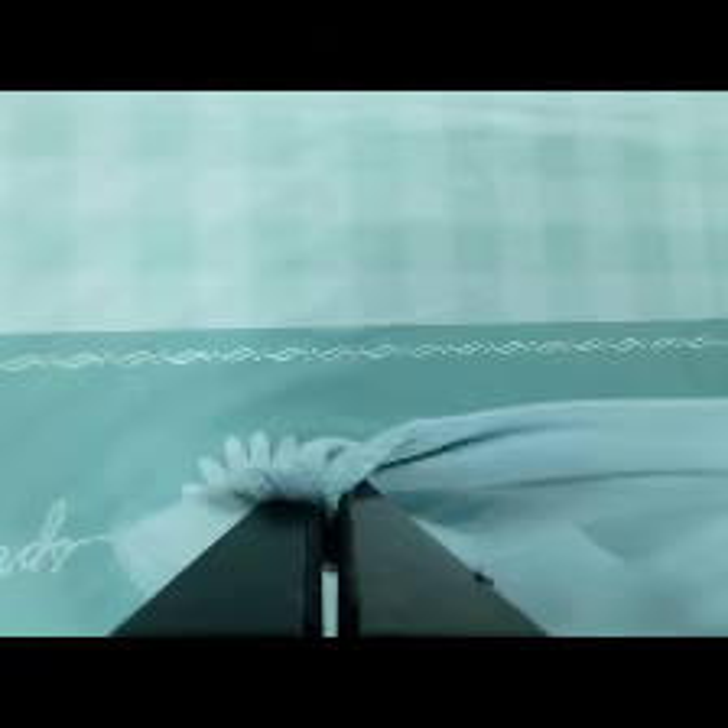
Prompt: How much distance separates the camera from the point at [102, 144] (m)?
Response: Roughly 0.531 m from the viewpoint.

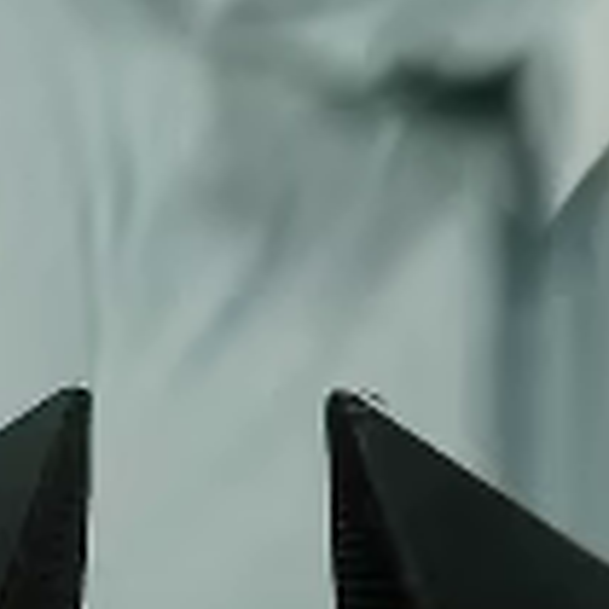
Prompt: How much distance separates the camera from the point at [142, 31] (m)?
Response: Roughly 0.297 m from the viewpoint.

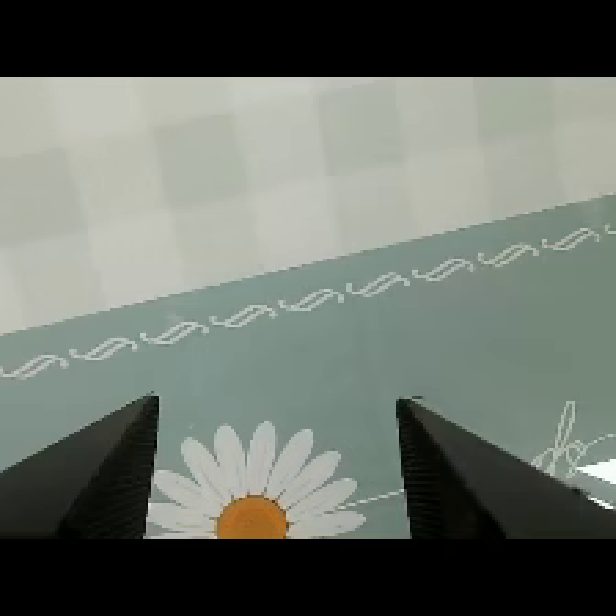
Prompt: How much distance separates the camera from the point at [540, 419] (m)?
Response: Roughly 0.359 m from the viewpoint.

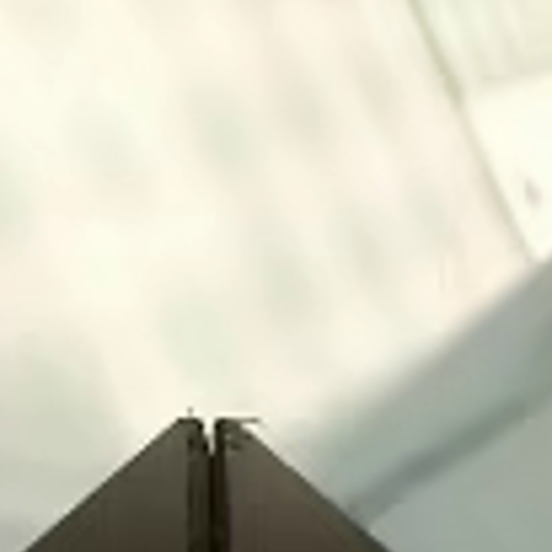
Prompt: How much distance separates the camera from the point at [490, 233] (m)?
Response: Roughly 0.797 m from the viewpoint.

